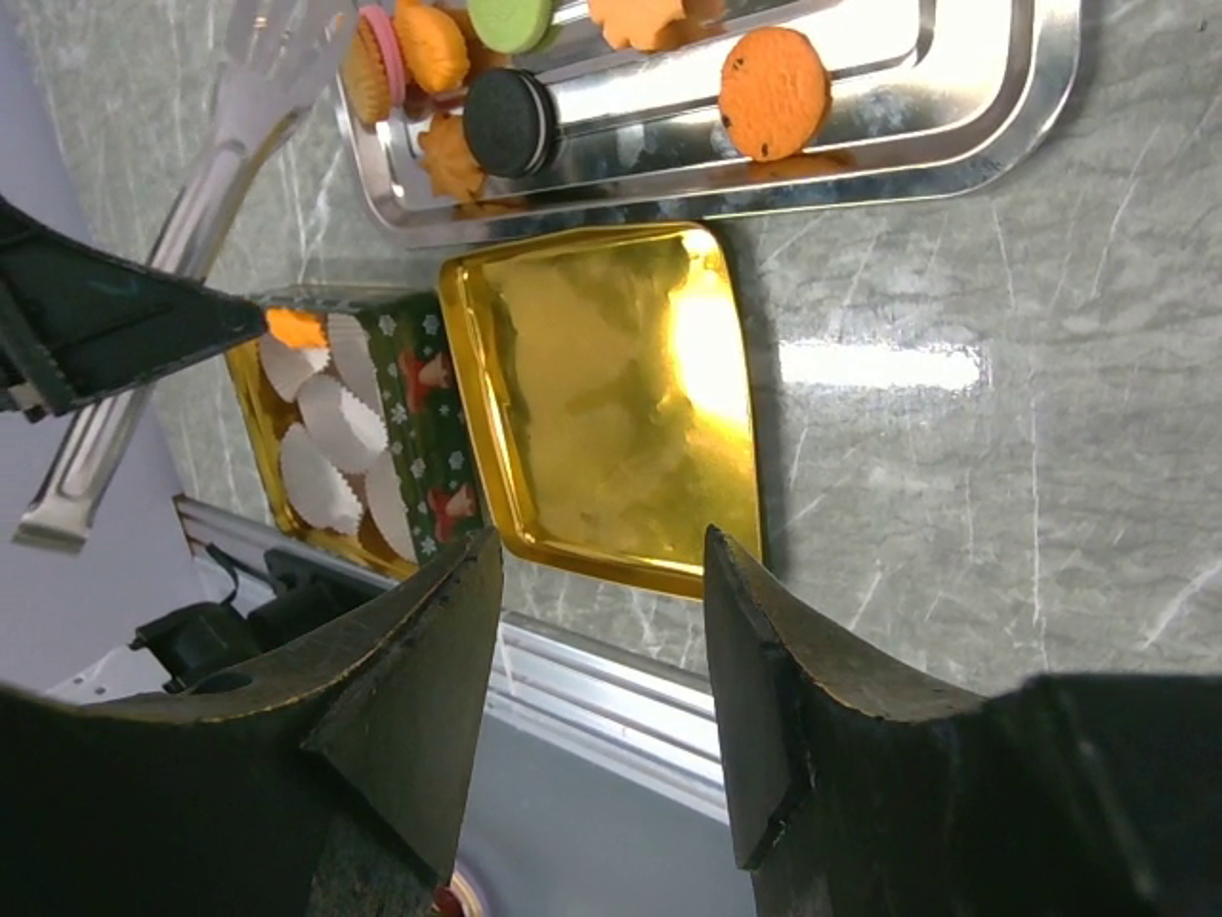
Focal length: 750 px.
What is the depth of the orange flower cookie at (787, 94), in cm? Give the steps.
Physical span ≈ 4.0 cm
Opposite edges: (720, 94), (829, 94)
Span in the image = 829 − 720 = 109 px
Depth = focal length × physical span / span in the image = 750 × 4.0 / 109 = 27.5 cm
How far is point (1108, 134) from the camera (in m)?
0.218
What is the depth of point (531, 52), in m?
0.326
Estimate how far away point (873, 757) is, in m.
0.047
